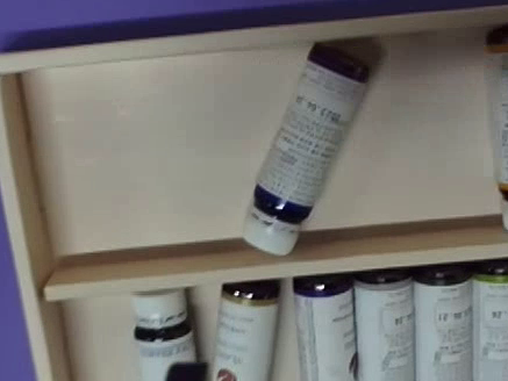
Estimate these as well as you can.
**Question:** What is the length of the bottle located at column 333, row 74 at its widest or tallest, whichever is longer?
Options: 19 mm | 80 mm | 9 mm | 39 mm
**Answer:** 80 mm

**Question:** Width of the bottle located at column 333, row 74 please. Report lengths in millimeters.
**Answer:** 23 mm.

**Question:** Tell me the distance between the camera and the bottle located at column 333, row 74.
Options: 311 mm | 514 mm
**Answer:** 311 mm

